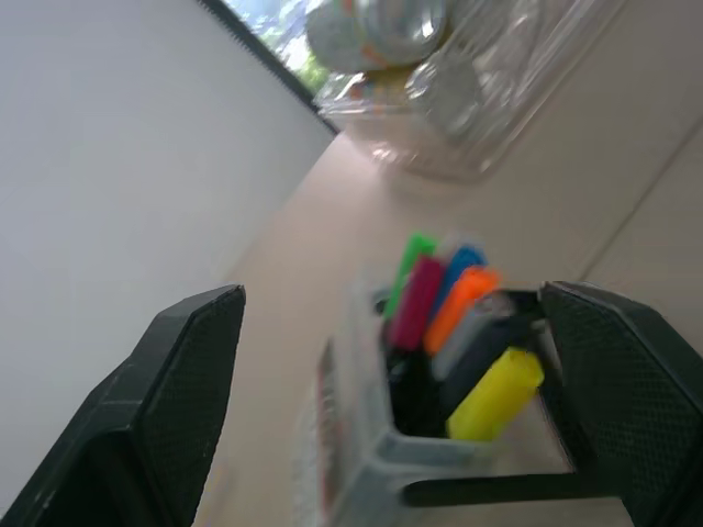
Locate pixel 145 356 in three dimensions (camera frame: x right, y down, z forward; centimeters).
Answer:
(-3.1, 1.4, 6.5)

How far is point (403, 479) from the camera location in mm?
118

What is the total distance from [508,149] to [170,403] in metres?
0.271

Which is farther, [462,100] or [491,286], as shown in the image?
[462,100]

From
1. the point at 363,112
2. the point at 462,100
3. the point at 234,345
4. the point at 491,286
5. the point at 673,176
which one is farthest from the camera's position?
the point at 363,112

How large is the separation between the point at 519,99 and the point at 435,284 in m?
0.195

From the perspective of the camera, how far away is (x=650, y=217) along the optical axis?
0.185 metres

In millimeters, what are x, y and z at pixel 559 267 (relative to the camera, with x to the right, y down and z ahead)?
(97, 1, 201)

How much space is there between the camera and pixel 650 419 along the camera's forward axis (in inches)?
2.55

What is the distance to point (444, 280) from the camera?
5.73 inches

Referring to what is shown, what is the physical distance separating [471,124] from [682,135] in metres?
0.111

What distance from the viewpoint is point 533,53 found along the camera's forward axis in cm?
28.2

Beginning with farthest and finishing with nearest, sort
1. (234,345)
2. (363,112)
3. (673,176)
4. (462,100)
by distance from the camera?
(363,112)
(462,100)
(673,176)
(234,345)

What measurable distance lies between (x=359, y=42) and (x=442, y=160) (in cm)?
9.9

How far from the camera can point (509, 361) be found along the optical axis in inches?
4.22

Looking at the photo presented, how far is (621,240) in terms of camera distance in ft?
0.617

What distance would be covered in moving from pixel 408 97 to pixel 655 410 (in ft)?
0.747

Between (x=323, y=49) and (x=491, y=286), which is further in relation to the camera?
(x=323, y=49)

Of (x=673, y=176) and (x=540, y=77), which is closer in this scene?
(x=673, y=176)

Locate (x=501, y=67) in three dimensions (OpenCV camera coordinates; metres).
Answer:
(0.092, -0.122, 0.265)

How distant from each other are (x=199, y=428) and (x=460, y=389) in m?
0.074

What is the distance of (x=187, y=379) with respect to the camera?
0.068m

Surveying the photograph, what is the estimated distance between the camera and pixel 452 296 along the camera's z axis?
13.6 cm
